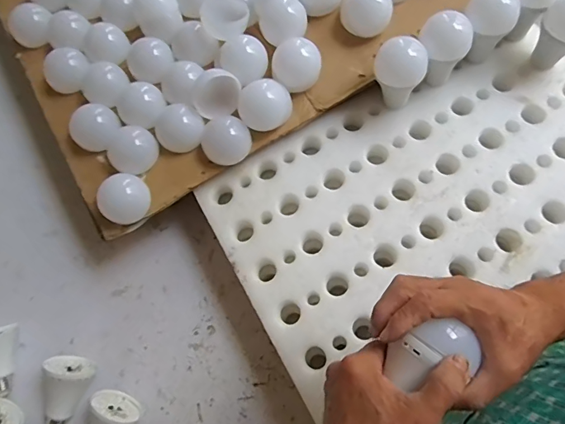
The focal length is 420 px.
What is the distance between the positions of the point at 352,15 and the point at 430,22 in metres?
0.11

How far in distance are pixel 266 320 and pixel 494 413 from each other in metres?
0.27

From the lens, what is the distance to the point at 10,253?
2.210 ft

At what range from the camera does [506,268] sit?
1.676 ft

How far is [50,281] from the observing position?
2.130 feet

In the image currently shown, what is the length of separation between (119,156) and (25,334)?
0.30m

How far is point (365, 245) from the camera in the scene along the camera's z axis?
1.763ft

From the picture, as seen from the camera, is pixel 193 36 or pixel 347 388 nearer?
pixel 347 388

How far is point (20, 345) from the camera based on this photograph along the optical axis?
616mm

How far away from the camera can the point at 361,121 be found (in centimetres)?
60.0

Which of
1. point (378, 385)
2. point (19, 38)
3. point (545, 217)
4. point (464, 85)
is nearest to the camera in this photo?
point (378, 385)

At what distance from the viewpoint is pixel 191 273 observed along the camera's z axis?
0.63 m

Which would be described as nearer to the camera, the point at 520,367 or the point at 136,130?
the point at 520,367

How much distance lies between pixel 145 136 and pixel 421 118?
381mm

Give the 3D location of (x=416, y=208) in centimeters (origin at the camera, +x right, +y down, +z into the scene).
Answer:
(17.3, -0.5, 54.6)

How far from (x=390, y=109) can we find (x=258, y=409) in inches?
17.62

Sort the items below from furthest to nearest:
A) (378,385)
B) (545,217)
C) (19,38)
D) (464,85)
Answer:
(19,38) > (464,85) > (545,217) > (378,385)

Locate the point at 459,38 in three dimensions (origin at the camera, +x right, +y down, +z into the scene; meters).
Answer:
(0.224, -0.219, 0.533)

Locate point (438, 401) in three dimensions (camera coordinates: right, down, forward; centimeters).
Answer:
(10.2, 12.3, 27.4)

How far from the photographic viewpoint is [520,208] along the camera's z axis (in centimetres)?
53.2

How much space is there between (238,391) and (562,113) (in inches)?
22.68

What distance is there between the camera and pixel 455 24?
53.0 cm
